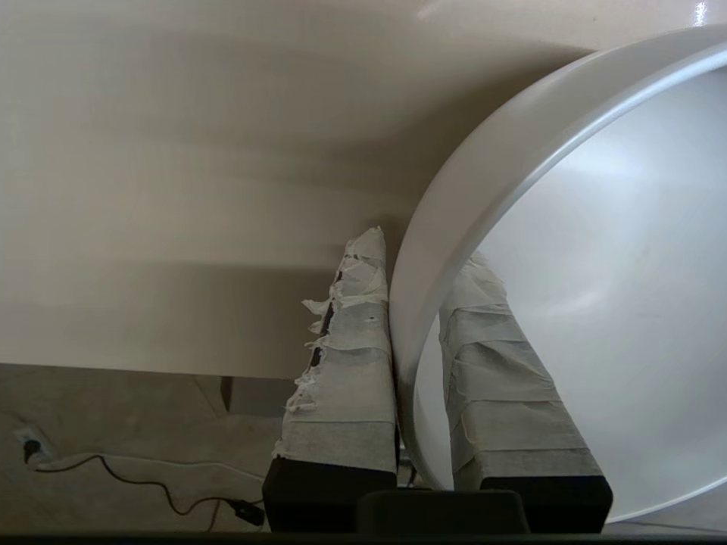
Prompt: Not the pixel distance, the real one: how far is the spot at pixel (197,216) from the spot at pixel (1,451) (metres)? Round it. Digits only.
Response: 1.7

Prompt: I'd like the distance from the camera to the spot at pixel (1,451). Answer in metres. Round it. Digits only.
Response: 1.5

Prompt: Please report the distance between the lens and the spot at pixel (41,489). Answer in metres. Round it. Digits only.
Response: 1.6

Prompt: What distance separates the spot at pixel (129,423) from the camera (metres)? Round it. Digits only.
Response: 1.4

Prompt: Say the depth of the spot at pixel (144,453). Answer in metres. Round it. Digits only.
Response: 1.5

